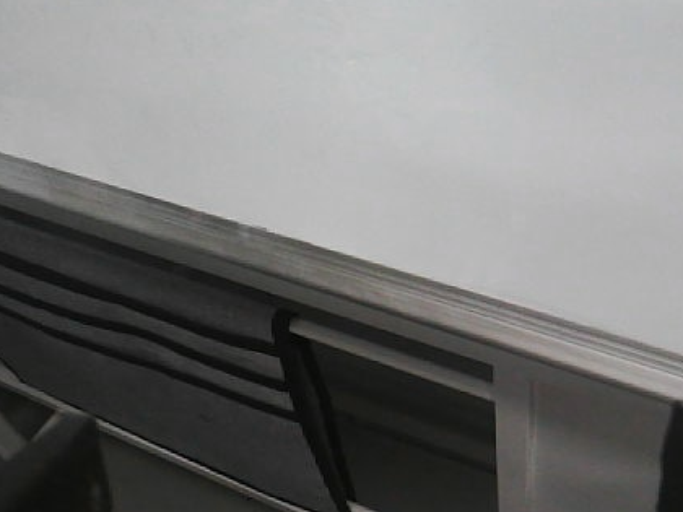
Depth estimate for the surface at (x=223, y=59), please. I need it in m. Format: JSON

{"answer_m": 0.361}

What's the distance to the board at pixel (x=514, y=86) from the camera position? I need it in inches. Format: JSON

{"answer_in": 11.7}

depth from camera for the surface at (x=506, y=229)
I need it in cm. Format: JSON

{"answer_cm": 31.5}

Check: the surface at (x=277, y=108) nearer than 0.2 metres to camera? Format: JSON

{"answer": false}

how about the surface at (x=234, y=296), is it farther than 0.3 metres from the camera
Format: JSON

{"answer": true}

